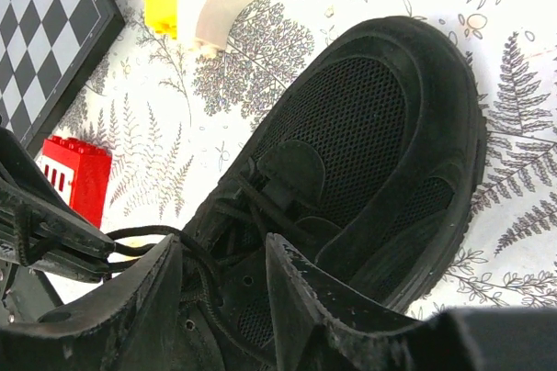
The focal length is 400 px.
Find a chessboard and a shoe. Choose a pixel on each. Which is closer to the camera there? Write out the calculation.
Chessboard: at (33, 24), depth ≈ 39.8 cm
Shoe: at (352, 177), depth ≈ 14.8 cm
Comparison: 14.8 < 39.8
Closer to the camera: shoe
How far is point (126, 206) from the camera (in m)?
0.340
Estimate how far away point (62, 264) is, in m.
0.131
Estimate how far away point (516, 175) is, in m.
0.171
